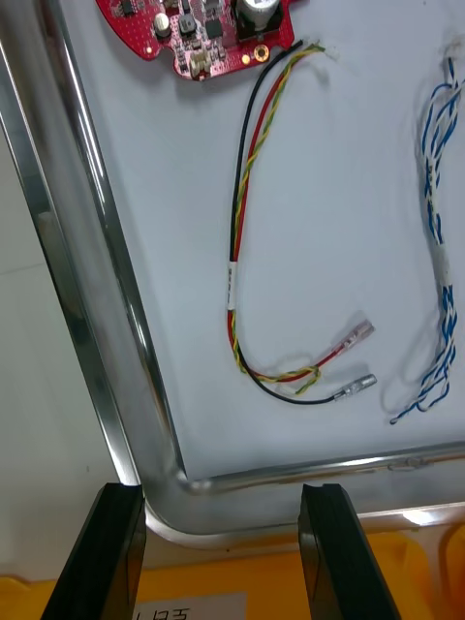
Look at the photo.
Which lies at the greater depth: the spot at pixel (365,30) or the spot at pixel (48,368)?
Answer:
the spot at pixel (48,368)
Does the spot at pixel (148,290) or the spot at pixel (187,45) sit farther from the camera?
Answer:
the spot at pixel (148,290)
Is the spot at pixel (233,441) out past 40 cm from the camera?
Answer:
no
